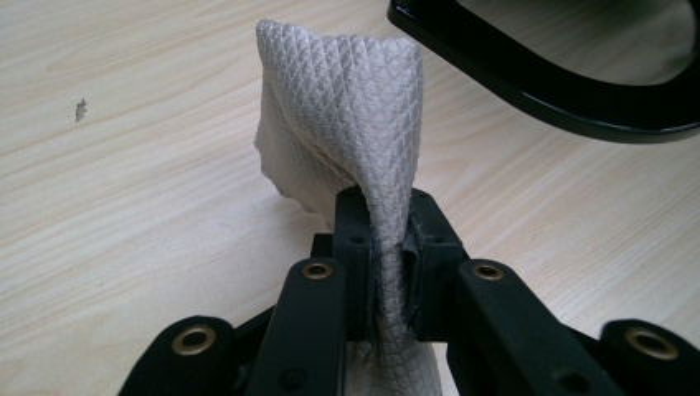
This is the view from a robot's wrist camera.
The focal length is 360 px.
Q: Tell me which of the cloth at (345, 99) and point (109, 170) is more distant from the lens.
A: Point (109, 170).
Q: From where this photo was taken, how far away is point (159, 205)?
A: 7.7 inches.
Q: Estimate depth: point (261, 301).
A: 7.2 inches.
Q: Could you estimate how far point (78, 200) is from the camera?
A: 7.6 inches.
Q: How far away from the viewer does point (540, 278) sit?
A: 7.8 inches.
